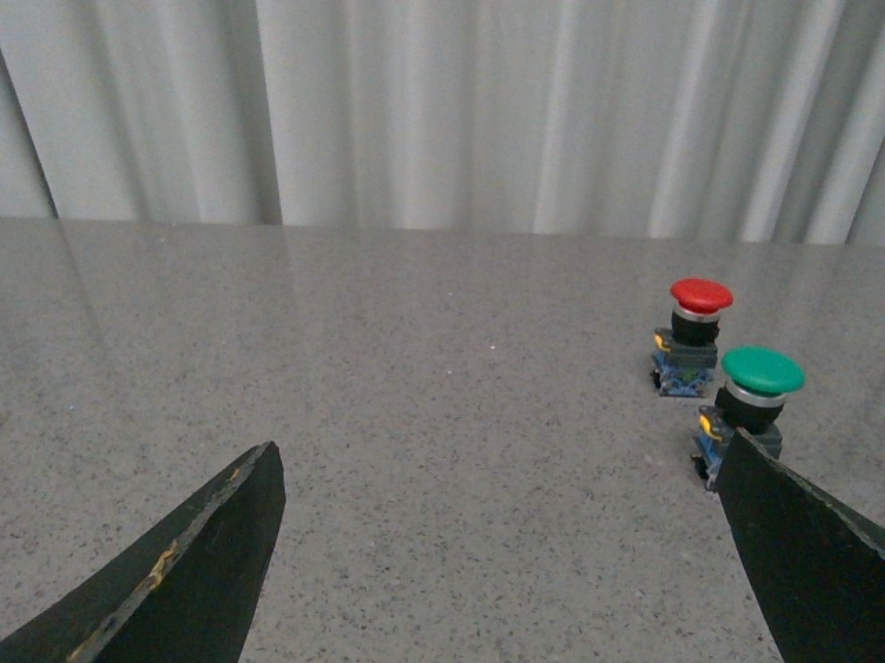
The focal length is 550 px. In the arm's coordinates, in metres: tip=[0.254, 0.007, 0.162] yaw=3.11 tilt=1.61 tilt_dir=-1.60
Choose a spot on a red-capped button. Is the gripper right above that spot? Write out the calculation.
Red-capped button: pixel (693, 334)
Where the gripper would land: below the picture
Gap right in the picture ≈ 0.158 m
Gap up in the picture ≈ 0.242 m
Picture right, in the arm's axes = (cos(yaw), sin(yaw)) = (cos(3.11), sin(3.11)) = (-1.000, 0.032)
Picture up, in the arm's axes = (-sin(yaw), cos(yaw)) = (-0.032, -1.000)
Move = gap right × picture right + gap up × picture up = 0.158 × (-1.000, 0.032) + 0.242 × (-0.032, -1.000) = (-0.166, -0.237) m
Target = tip + move = (0.254, 0.007) + (-0.166, -0.237) = (0.088, -0.230) m
Length of the move = √((-0.166)² + (-0.237)²) = 0.289 m
Lined up (within 0.02 m)? 0.289 ≥ 0.02, so no
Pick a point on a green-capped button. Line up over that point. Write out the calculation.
Green-capped button: pixel (755, 404)
Where the gripper would land: below the picture
Gap right in the picture ≈ 0.150 m
Gap up in the picture ≈ 0.149 m
Picture right, in the arm's axes = (cos(yaw), sin(yaw)) = (cos(3.11), sin(3.11)) = (-1.000, 0.032)
Picture up, in the arm's axes = (-sin(yaw), cos(yaw)) = (-0.032, -1.000)
Move = gap right × picture right + gap up × picture up = 0.150 × (-1.000, 0.032) + 0.149 × (-0.032, -1.000) = (-0.155, -0.144) m
Target = tip + move = (0.254, 0.007) + (-0.155, -0.144) = (0.099, -0.137) m
Length of the move = √((-0.155)² + (-0.144)²) = 0.212 m
Lined up already (within 0.02 m)? 0.212 ≥ 0.02, so no
